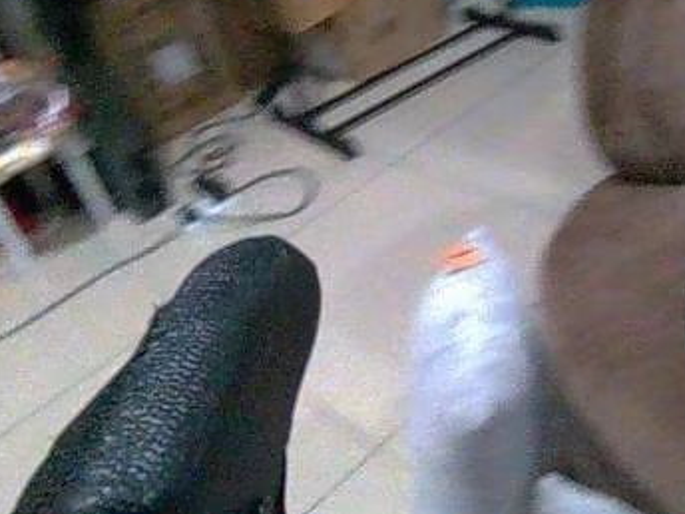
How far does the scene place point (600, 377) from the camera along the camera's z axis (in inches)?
26.40

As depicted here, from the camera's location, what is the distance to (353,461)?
117.1 centimetres

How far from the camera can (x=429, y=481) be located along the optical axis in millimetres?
790

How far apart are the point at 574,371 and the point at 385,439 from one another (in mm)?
530

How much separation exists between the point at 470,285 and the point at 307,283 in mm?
717

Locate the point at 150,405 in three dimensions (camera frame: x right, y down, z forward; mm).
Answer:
(-15, 12, 67)

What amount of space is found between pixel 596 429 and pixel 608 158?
1.076ft

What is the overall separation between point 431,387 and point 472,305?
9.6 cm

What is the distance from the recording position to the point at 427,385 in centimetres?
74.6

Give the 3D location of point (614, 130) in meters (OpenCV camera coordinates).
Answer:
(0.285, -0.133, 0.823)

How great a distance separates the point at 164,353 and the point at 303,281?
32 millimetres

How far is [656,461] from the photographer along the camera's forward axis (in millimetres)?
605

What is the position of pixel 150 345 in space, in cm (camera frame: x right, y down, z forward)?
(-1.7, 0.8, 7.7)

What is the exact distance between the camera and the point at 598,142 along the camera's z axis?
0.852 m

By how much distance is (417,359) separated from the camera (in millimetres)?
785

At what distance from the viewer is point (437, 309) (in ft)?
2.649

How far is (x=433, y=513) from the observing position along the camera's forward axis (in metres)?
0.827
